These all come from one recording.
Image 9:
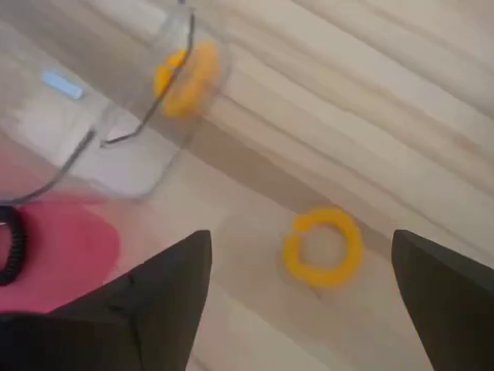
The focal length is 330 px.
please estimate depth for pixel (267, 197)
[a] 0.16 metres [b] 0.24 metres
[b] 0.24 metres
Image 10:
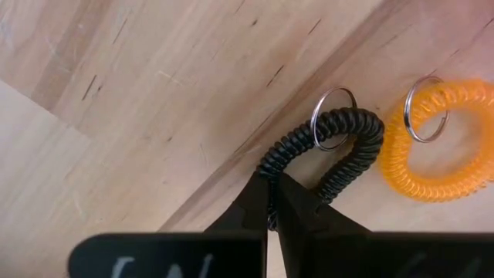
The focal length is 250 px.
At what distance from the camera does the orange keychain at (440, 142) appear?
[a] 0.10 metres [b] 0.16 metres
[a] 0.10 metres
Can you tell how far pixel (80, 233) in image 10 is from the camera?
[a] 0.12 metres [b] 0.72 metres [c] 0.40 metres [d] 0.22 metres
[a] 0.12 metres
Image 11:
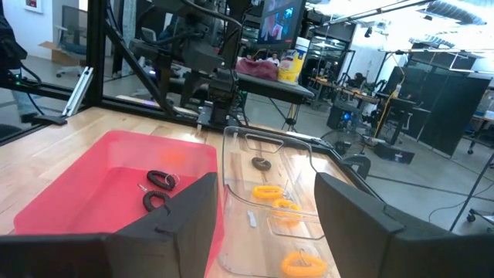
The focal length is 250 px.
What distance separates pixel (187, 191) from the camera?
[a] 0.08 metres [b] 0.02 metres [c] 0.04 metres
[a] 0.08 metres
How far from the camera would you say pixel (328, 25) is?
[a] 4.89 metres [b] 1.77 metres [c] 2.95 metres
[a] 4.89 metres
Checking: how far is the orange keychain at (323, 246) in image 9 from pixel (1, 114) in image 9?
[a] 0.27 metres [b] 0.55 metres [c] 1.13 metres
[a] 0.27 metres
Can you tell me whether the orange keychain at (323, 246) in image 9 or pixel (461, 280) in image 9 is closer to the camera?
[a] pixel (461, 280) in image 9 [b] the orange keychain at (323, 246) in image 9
[a] pixel (461, 280) in image 9
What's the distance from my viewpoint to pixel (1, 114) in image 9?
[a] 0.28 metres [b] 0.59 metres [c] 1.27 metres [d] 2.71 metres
[a] 0.28 metres
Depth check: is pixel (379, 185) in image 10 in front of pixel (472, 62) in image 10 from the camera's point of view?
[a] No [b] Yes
[a] No
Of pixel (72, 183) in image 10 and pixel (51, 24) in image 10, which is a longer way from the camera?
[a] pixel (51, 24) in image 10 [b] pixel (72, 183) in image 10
[b] pixel (72, 183) in image 10
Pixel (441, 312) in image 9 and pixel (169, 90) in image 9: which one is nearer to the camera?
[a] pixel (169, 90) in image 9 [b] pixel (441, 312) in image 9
[b] pixel (441, 312) in image 9
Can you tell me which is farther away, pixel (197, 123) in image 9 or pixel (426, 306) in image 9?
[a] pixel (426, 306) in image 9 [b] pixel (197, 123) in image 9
[b] pixel (197, 123) in image 9
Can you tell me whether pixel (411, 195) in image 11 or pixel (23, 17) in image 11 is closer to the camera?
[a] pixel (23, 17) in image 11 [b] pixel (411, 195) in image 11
[b] pixel (411, 195) in image 11
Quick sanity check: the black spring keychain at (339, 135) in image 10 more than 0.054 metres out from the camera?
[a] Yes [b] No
[a] Yes
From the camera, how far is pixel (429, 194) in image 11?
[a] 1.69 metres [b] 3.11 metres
[b] 3.11 metres
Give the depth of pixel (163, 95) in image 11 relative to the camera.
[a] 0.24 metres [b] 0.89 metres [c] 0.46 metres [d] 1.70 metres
[c] 0.46 metres
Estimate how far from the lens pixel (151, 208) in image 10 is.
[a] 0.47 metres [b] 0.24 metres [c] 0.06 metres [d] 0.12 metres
[d] 0.12 metres
